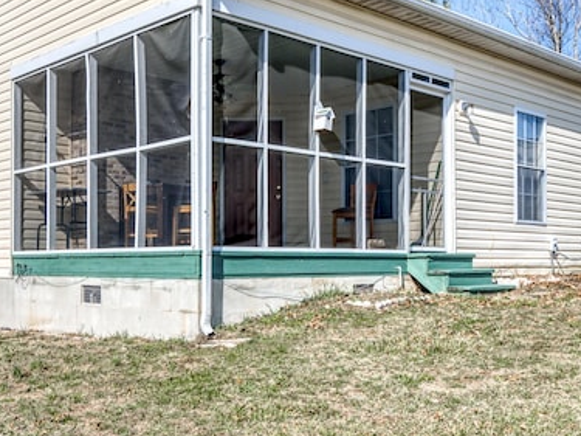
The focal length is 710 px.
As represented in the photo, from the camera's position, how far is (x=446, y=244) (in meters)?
9.19

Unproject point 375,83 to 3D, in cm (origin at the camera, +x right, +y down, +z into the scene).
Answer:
(96, -154, 840)

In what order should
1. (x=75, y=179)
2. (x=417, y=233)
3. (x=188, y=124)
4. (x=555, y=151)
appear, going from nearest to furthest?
(x=188, y=124)
(x=75, y=179)
(x=417, y=233)
(x=555, y=151)

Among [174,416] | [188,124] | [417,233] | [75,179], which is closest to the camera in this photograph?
[174,416]

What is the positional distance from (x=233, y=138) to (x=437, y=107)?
3676 mm

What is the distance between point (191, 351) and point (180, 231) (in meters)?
1.22

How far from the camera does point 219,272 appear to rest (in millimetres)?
6280

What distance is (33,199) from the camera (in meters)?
8.17

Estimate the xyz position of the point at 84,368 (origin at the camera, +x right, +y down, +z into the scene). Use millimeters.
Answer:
(-1607, 1175, 5409)

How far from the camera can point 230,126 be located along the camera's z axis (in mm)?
6625

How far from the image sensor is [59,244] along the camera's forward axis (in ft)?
25.6

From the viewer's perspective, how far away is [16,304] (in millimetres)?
8207

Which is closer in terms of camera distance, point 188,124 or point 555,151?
point 188,124

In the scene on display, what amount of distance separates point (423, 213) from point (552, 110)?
3298mm

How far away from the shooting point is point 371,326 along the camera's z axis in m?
6.11

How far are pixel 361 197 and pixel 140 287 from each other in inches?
106

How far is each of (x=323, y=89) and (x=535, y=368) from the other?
4.12 metres

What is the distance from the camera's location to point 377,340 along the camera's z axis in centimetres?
562

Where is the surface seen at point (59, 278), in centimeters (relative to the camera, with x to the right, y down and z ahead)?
(-252, 66, 757)

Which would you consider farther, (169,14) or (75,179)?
(75,179)

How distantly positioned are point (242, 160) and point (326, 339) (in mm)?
1886

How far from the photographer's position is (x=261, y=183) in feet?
22.1
